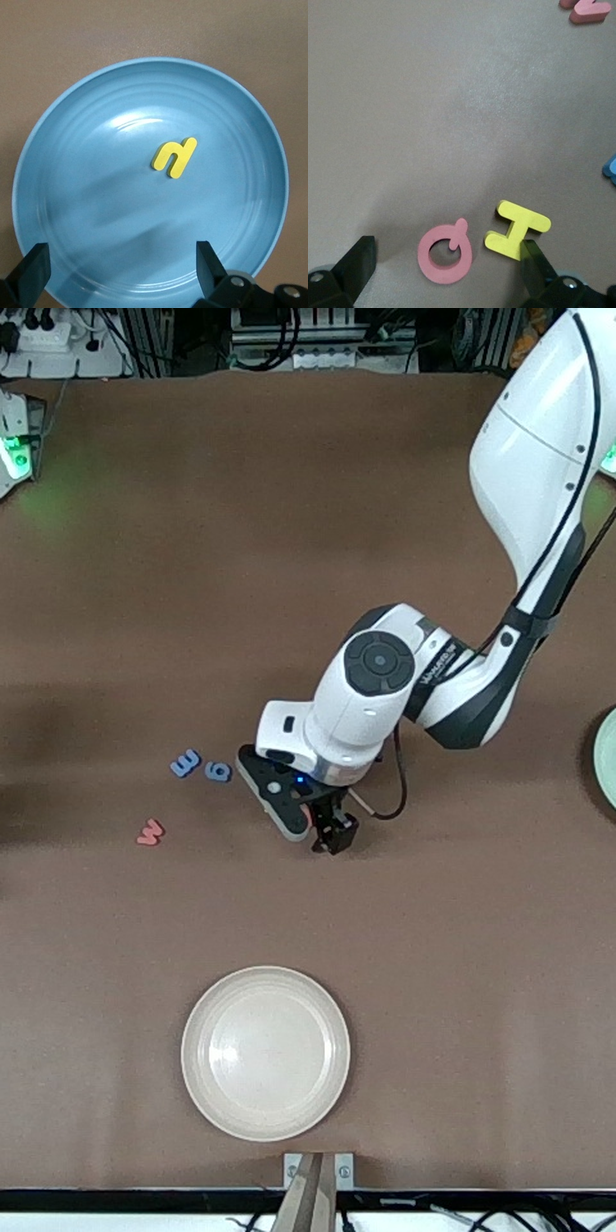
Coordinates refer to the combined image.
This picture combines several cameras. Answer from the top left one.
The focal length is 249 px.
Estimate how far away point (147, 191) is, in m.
0.191
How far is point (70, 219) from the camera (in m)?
0.183
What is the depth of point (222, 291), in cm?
9.8
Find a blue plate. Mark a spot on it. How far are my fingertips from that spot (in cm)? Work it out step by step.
Where the fingertips would meet: pixel (123, 245), depth ≈ 16.4 cm
Blue plate: pixel (61, 192), depth ≈ 17.9 cm
Ahead = object depth − fingertip depth = 17.9 − 16.4 = 1.5 cm
Right of the fingertips ≈ -4.6 cm
Down from the fingertips ≈ -3.2 cm
Distance = √(ahead² + right² + down²) = √(1.5² + (-4.6)² + (-3.2)²) = 5.8 cm
